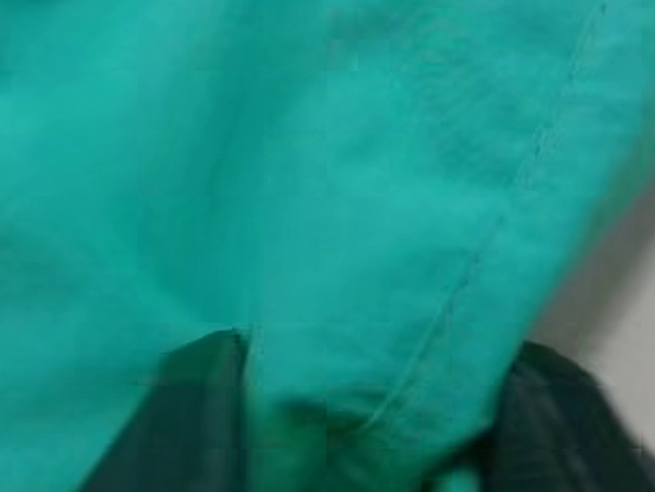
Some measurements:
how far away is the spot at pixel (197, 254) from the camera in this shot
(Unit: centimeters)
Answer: Roughly 9.8 centimeters
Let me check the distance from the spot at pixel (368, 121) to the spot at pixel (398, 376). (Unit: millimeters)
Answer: Roughly 32 millimeters
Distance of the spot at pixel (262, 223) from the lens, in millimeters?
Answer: Roughly 96 millimeters
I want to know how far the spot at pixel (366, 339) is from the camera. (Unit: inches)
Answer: Roughly 3.2 inches
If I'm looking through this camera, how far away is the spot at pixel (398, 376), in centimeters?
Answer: Roughly 7.9 centimeters
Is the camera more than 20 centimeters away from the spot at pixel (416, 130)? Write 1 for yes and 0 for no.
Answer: 0
